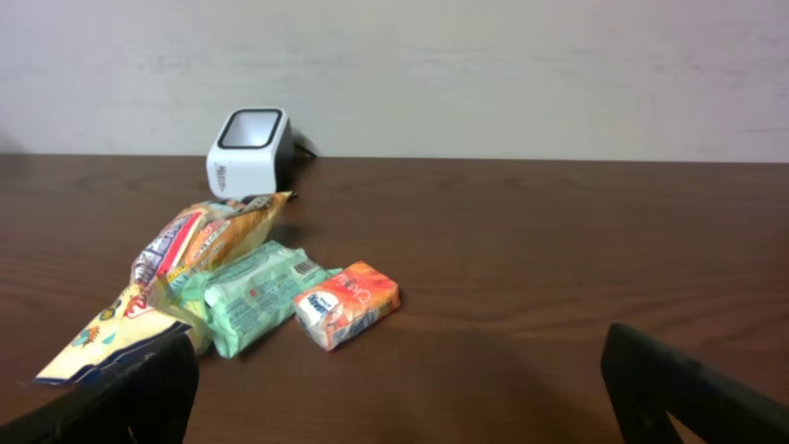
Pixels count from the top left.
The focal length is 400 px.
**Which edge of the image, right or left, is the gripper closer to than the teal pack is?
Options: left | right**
right

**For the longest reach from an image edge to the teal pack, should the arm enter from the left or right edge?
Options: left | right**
right

